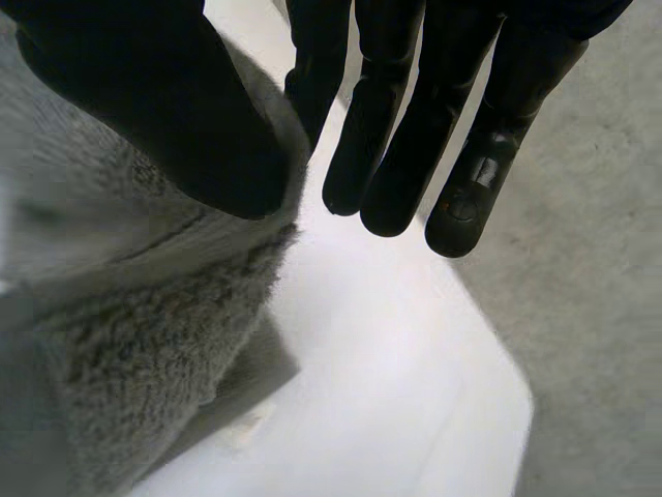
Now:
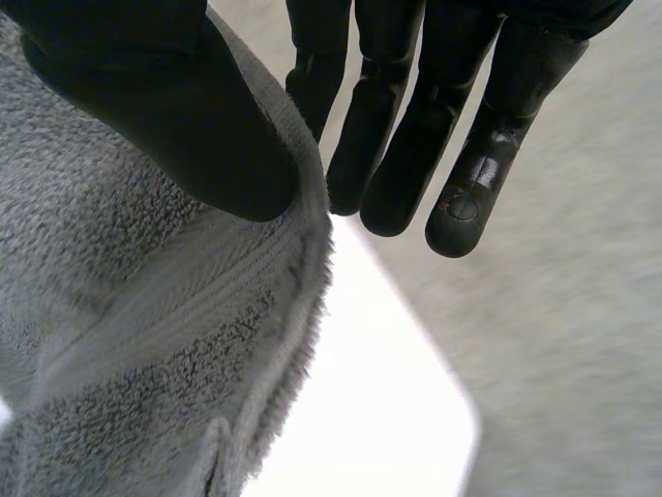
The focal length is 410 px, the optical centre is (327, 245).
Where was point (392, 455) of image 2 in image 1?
[443, 433]
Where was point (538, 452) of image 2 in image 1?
[603, 432]
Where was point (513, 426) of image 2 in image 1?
[574, 402]
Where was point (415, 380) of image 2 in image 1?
[464, 351]
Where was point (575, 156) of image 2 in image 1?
out of view
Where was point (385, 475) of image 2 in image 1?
[436, 456]
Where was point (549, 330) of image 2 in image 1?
[622, 295]
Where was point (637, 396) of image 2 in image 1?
out of view
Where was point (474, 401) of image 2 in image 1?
[528, 374]
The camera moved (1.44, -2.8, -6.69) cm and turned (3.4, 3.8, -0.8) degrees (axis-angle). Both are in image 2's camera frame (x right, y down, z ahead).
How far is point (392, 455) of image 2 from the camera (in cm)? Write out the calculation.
Same point in image 1: (443, 433)
Lens distortion: small
Corrected for the turn = (443, 433) rotated by (-3.4, -3.8, 0.8) degrees = (414, 461)
Parallax in x = 414 − 392 = 22 px
Pixels from centre = 414 − 327 = 87 px
Depth = (focal length × move right − pixels from centre × move ahead) / parallax = (410 × 1.44 − 87 × (-6.69)) / 22 = (590.4 − (-582.03)) / 22 = 1172.43 / 22 = 53.3 cm
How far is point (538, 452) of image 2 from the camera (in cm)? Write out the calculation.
Same point in image 1: (603, 432)
Lens distortion: small
Corrected for the turn = (603, 432) rotated by (-3.4, -3.8, 0.8) degrees = (570, 457)
Parallax in x = 570 − 538 = 32 px
Pixels from centre = 570 − 327 = 243 px
Depth = (focal length × move right − pixels from centre × move ahead) / parallax = (410 × 1.44 − 243 × (-6.69)) / 32 = (590.4 − (-1625.67)) / 32 = 2216.07 / 32 = 69.3 cm
